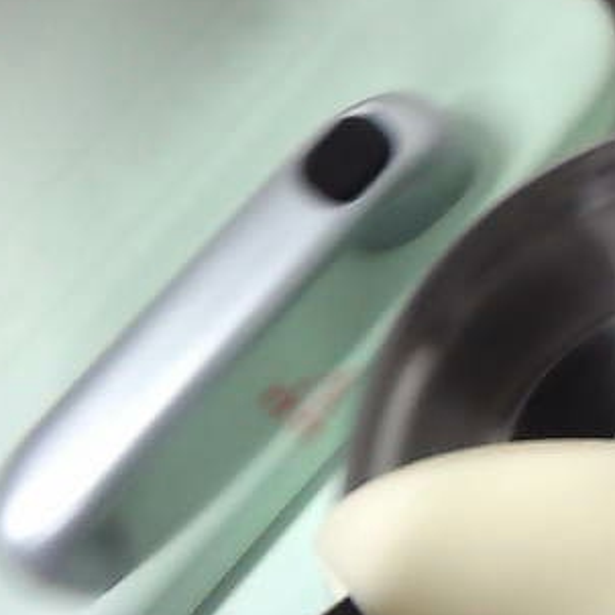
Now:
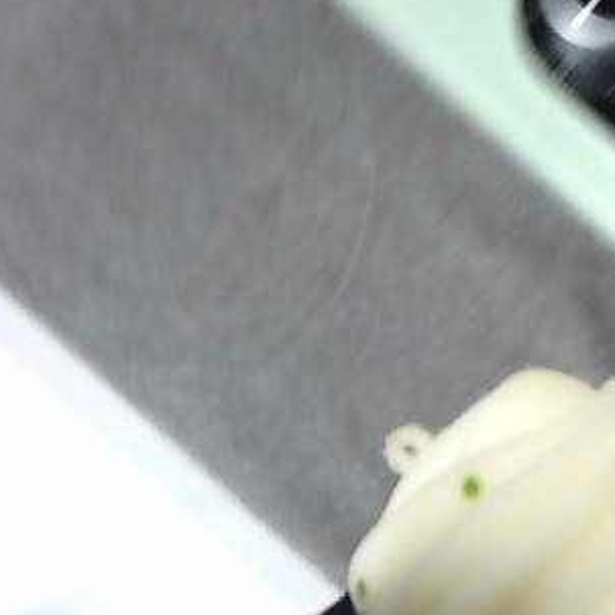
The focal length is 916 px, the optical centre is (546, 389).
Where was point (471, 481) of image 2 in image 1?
moved
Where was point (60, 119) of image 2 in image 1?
out of view
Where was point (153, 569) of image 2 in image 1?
out of view
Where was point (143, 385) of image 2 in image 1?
out of view
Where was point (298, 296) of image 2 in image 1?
out of view
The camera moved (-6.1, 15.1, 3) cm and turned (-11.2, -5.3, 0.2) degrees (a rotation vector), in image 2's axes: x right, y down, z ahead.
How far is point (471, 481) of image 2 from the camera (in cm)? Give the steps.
Same point in image 1: it moved, so can't triangulate
Estimated depth ~ 10.0 cm
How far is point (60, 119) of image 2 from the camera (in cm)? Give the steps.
Same point in image 1: out of view, so can't triangulate
Estimated depth ~ 31.7 cm
